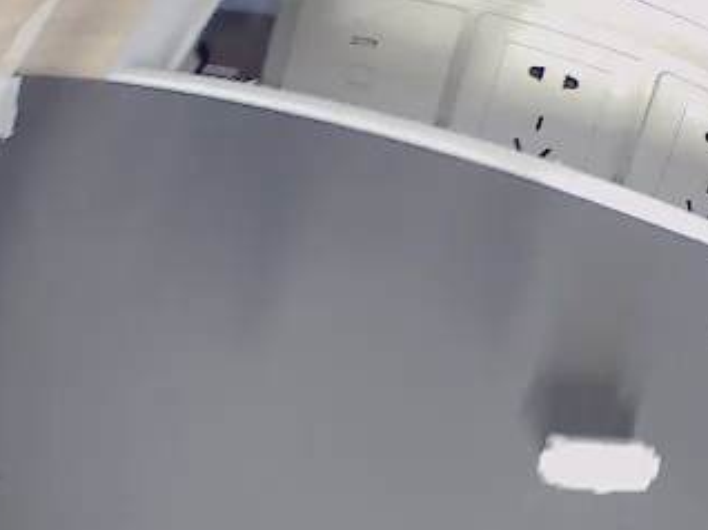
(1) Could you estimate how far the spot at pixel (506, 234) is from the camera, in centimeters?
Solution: 17.0 cm
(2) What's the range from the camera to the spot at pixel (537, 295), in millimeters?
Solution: 165 mm
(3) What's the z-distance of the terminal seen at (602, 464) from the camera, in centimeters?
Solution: 15.3 cm
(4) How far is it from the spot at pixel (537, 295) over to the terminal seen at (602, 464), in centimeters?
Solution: 5.0 cm
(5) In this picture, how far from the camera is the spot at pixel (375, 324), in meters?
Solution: 0.170 m
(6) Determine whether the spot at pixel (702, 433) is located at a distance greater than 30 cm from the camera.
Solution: nope
